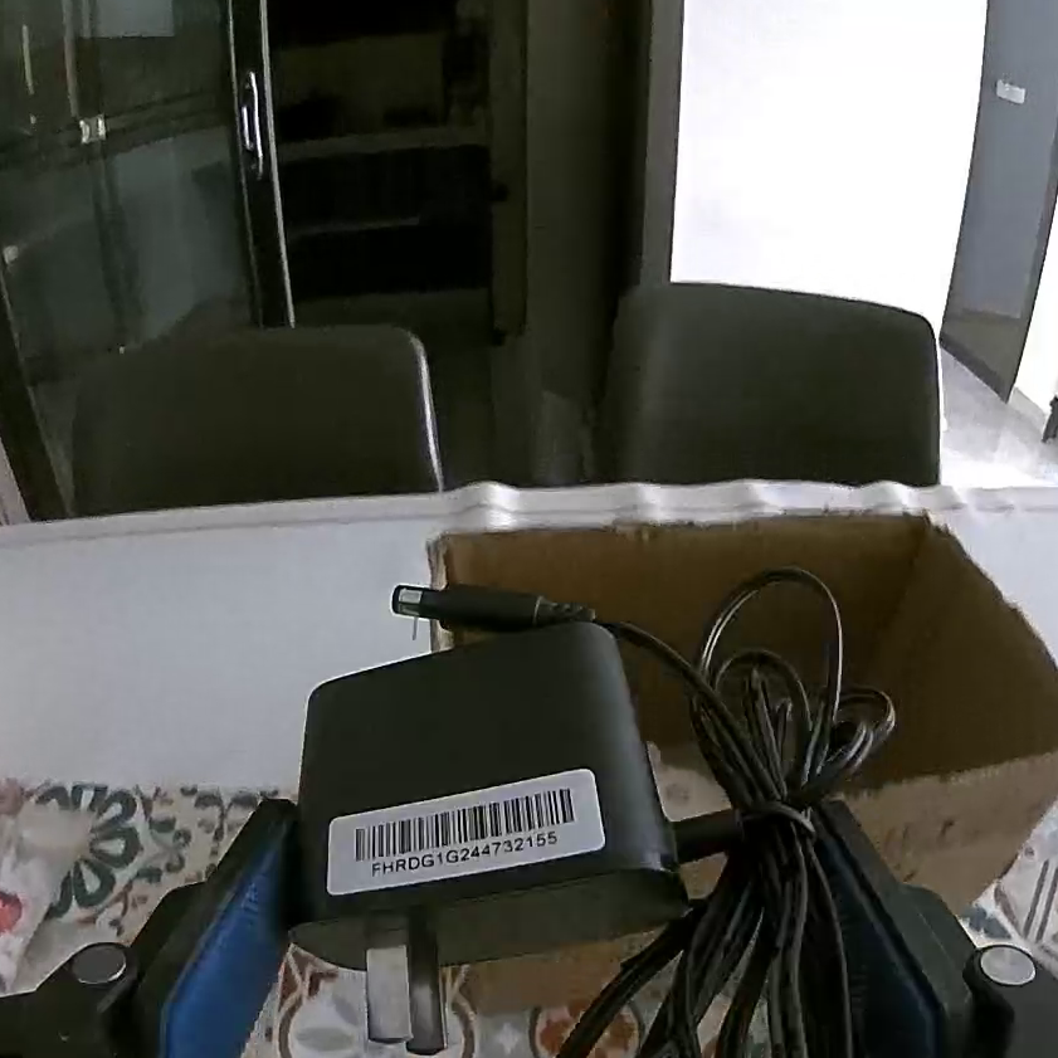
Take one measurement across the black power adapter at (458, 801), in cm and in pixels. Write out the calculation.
True size ≈ 4.6 cm
Opposite edges: (410, 659), (510, 954)
Size in pixels = √((510 − 410)² + (954 − 659)²) = 311 px
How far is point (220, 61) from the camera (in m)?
1.06
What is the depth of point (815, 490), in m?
0.64
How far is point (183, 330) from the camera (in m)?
1.41
